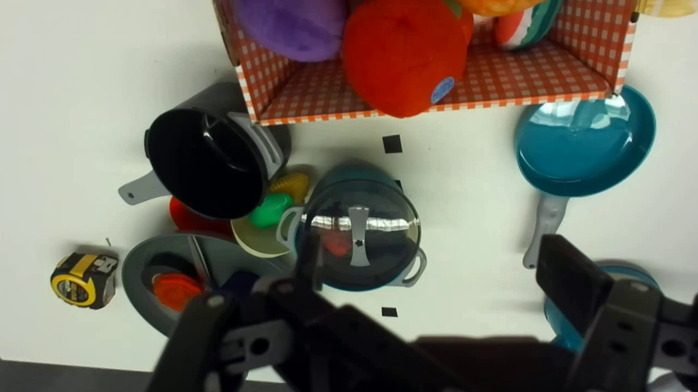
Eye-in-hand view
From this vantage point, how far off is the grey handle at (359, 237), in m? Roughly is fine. 0.36 m
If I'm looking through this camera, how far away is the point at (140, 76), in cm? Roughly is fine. 41 cm
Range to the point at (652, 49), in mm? 337 mm
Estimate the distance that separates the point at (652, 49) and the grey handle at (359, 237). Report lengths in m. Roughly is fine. 0.30 m
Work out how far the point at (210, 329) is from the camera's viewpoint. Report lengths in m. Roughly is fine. 0.10 m
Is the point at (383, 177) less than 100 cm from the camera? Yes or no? Yes
